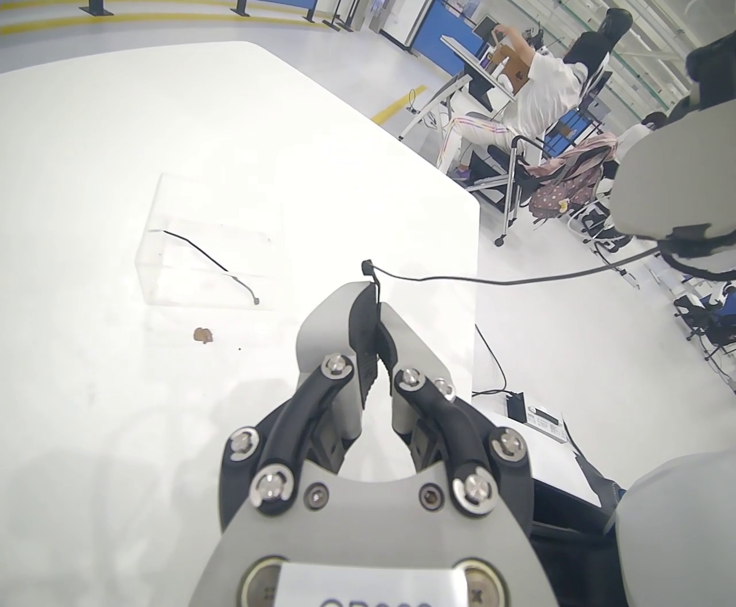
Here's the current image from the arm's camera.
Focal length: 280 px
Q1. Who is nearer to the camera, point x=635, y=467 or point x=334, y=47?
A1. point x=635, y=467

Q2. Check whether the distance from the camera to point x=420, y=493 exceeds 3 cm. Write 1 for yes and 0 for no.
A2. 1

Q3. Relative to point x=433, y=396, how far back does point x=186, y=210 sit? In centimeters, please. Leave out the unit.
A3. 16.8

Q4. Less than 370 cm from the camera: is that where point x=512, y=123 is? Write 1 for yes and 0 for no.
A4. 1

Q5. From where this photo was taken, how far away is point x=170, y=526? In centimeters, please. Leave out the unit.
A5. 13.6

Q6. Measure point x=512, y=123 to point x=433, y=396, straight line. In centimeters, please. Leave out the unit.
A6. 226.9

